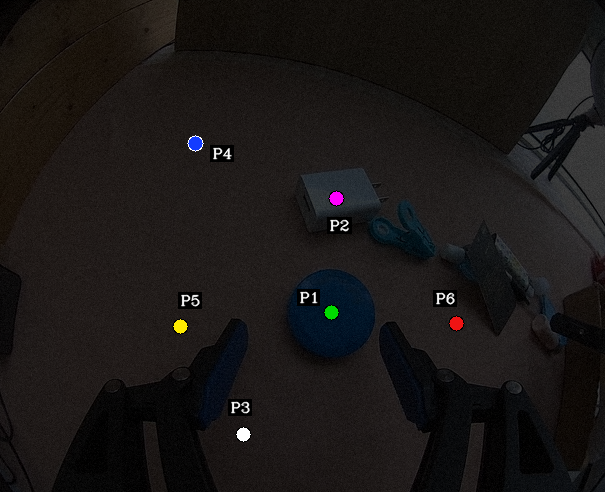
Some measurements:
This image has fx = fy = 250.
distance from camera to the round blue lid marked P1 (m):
0.13
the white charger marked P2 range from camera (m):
0.15
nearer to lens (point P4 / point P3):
point P3
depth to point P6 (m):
0.16
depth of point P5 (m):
0.12
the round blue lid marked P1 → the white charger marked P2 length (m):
0.07
